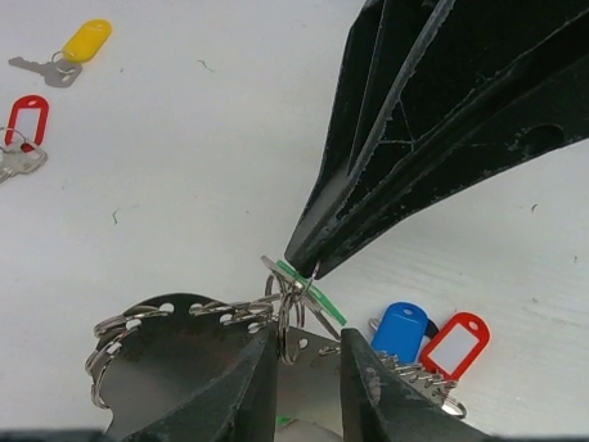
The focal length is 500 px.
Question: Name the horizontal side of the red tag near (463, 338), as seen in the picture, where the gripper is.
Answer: left

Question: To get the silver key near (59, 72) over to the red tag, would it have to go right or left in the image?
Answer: right

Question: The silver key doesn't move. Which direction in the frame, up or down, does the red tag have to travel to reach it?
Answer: up

